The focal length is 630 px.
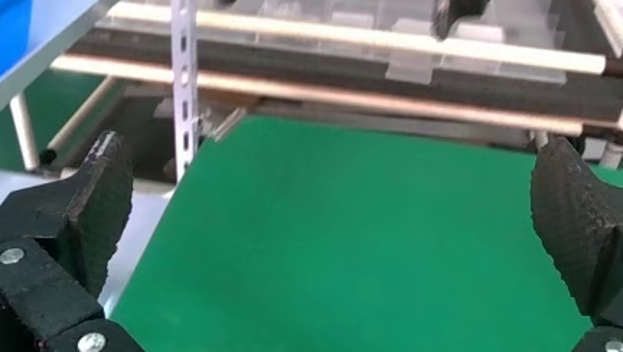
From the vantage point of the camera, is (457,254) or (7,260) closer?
(7,260)

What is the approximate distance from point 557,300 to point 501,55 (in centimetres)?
47.7

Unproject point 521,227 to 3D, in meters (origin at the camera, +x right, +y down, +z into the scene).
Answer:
(0.231, 0.055, 0.703)

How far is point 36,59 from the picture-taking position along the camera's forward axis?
14.62 inches

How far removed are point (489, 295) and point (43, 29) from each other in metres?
0.467

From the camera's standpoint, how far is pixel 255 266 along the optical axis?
0.634 m

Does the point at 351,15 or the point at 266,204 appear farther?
the point at 351,15

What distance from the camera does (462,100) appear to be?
1.003 m

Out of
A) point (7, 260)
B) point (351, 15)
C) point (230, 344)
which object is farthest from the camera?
point (351, 15)

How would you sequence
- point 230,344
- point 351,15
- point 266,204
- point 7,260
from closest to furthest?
point 7,260
point 230,344
point 266,204
point 351,15

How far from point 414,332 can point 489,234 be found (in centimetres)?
16.4

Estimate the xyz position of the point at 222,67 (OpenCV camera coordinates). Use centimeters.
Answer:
(-15.5, -19.0, 107.9)

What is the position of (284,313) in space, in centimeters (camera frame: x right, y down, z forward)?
(-2.5, 12.6, 59.1)

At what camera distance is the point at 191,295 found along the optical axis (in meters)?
0.601

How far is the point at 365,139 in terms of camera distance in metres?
0.815

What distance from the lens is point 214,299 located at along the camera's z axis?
23.58 inches

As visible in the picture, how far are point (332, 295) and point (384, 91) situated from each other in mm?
502

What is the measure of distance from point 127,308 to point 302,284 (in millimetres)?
164

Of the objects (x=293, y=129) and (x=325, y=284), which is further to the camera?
(x=293, y=129)

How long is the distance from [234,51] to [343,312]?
2.099 ft

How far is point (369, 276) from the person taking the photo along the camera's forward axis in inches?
24.91

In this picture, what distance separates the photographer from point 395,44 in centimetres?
101.4

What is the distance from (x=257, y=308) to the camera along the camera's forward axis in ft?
1.951
